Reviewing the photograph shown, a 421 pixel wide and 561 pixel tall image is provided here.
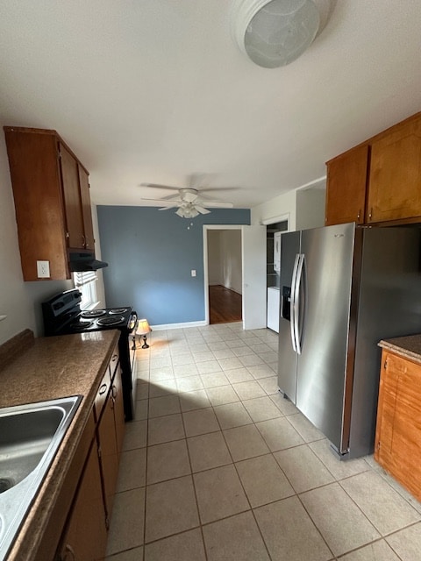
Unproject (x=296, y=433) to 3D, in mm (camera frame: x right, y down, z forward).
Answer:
(721, 1277, 1896)

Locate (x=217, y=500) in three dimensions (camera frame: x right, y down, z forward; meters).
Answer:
(0.04, 1.34, 1.39)

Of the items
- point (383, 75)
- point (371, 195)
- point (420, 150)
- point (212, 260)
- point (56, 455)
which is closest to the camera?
point (56, 455)

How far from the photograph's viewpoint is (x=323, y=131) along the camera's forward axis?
165cm

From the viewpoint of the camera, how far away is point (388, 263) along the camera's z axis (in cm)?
150

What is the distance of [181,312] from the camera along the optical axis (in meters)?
4.58

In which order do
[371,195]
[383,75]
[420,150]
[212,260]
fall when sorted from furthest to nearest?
[212,260], [371,195], [420,150], [383,75]

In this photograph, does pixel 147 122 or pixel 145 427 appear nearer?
pixel 147 122

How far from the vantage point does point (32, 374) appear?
1237 millimetres

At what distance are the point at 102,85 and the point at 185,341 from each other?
11.2ft

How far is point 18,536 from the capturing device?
51 cm

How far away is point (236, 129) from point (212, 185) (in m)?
1.38

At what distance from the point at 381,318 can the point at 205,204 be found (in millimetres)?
2384

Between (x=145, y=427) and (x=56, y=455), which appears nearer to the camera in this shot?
(x=56, y=455)

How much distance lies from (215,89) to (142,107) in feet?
1.50

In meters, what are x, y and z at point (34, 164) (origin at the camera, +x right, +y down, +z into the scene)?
(-1.21, -0.80, 1.57)

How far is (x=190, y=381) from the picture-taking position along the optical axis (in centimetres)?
267

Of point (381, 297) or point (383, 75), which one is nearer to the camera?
point (383, 75)

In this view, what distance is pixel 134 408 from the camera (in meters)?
2.21

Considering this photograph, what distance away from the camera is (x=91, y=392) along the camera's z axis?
1078mm

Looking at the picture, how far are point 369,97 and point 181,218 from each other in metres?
3.39

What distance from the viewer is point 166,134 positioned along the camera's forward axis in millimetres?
1681

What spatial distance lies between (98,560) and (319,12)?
2.32 m
